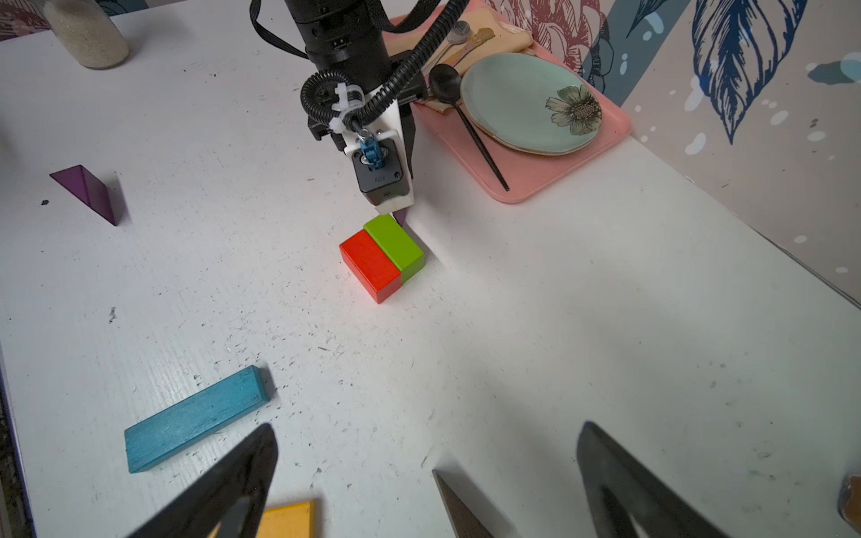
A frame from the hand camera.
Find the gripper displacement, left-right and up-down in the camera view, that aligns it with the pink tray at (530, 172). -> right 5.0 inches, up 0.6 inches
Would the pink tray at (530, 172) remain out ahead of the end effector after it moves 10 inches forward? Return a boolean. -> true
